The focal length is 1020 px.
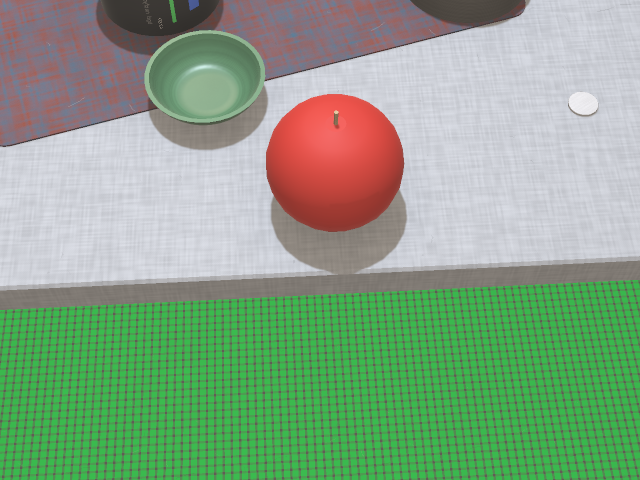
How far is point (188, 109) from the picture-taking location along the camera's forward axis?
26.74 inches

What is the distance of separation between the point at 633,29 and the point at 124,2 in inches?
14.08

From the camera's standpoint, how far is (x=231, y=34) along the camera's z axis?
2.269 feet

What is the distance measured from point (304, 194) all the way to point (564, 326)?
0.935 m

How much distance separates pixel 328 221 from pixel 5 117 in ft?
0.794

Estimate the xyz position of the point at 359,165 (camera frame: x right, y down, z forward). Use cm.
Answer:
(2.2, -4.2, 57.7)

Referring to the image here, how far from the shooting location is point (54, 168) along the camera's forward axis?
0.660 metres

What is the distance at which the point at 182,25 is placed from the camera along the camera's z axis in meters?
0.708

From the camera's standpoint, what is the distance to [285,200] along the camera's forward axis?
1.960 feet

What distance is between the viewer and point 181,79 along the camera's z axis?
69.2 centimetres

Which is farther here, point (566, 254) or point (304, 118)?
point (566, 254)

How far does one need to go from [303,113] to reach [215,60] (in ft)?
0.435

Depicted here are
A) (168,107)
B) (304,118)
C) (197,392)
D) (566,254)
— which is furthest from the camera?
(197,392)

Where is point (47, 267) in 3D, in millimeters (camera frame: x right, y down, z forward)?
(-166, 17, 621)

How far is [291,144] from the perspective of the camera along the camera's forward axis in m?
0.584

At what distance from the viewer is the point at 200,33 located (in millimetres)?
692

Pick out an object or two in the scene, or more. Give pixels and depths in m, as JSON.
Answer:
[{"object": "bowl", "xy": [204, 77], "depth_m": 0.694}]

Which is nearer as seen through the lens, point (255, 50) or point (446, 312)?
point (255, 50)
